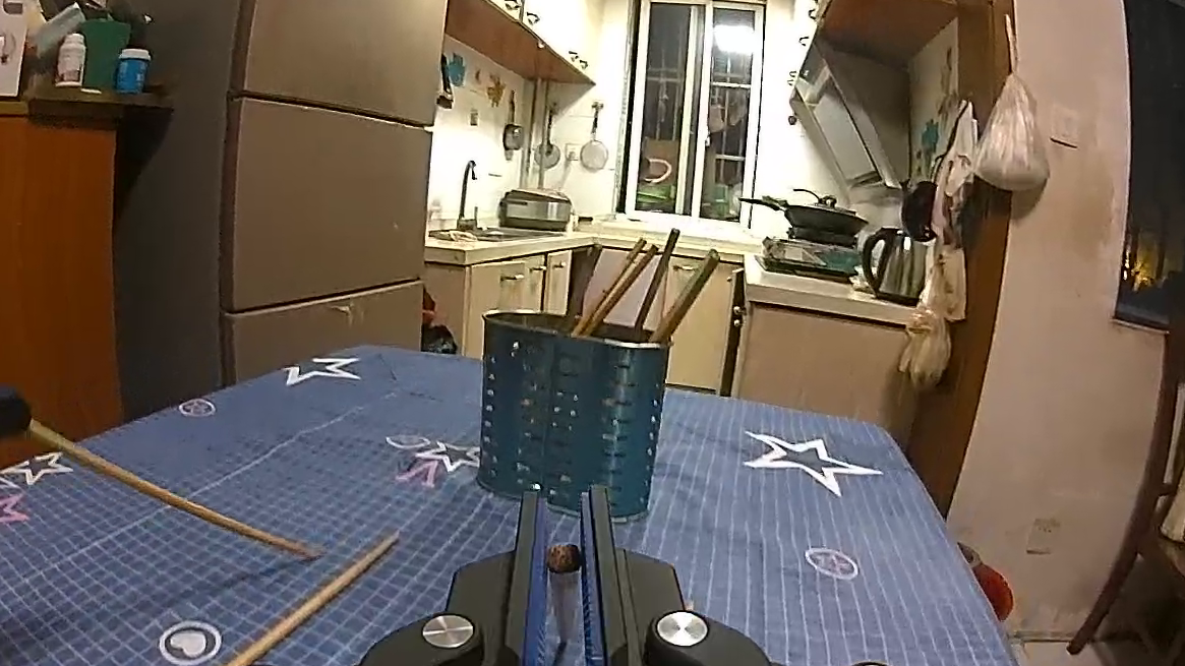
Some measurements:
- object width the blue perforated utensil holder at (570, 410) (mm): 140
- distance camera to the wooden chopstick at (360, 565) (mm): 367
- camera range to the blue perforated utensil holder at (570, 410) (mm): 462
